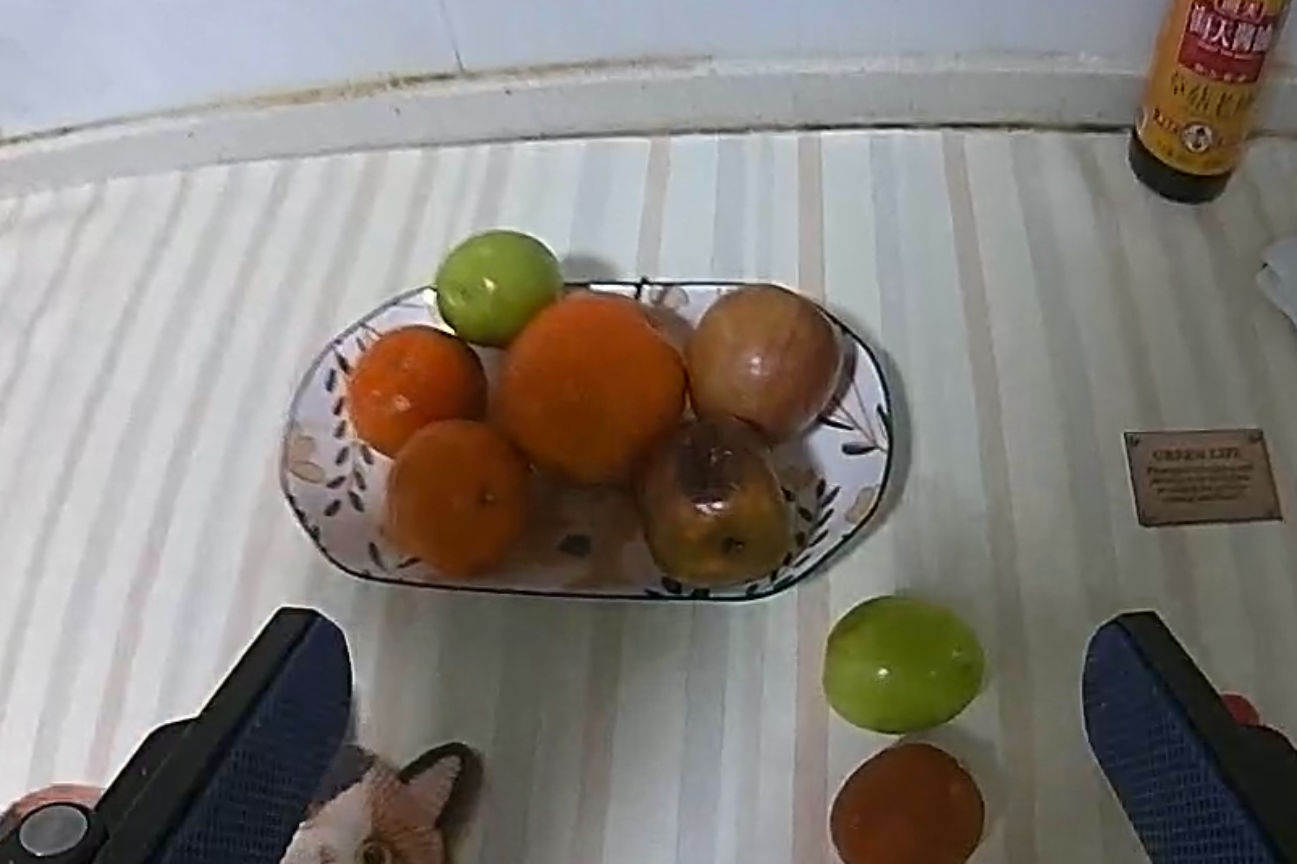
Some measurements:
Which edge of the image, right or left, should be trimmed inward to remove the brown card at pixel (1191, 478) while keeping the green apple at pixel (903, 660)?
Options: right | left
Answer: right
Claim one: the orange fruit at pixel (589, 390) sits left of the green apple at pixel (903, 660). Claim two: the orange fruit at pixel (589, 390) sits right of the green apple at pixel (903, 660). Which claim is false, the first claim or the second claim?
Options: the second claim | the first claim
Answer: the second claim
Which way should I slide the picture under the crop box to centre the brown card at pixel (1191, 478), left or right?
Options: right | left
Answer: left
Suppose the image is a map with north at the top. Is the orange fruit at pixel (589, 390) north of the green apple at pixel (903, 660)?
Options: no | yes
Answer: yes
